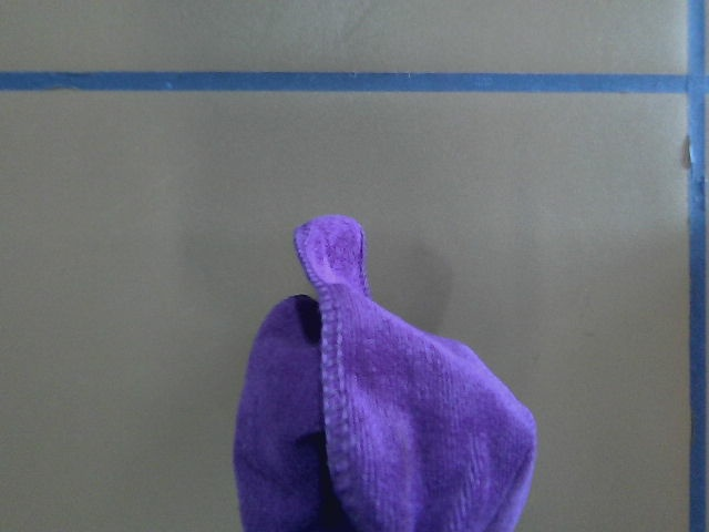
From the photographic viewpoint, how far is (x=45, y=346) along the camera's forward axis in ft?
0.928

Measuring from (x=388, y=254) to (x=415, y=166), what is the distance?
5.2 cm

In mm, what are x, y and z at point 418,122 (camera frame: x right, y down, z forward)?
(35, -80, 288)

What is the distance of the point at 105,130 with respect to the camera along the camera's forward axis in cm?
28.3

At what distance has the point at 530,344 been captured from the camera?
0.953 feet

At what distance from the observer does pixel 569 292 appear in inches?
11.48

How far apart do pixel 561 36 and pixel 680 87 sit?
2.97 inches

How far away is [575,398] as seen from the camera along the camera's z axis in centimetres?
29.1

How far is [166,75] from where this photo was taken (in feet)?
0.933

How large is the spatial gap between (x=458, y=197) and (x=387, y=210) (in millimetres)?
41

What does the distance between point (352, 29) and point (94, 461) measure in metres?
0.281

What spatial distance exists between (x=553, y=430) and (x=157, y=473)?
0.223 metres

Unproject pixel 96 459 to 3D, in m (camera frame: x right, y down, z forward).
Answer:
(-0.144, 0.108, 0.284)

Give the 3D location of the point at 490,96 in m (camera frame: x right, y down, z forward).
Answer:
(0.076, -0.094, 0.289)

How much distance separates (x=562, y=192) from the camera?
0.954 ft

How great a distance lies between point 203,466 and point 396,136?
21.4cm

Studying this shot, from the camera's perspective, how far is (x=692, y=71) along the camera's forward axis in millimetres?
292

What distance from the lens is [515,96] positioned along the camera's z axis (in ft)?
0.950
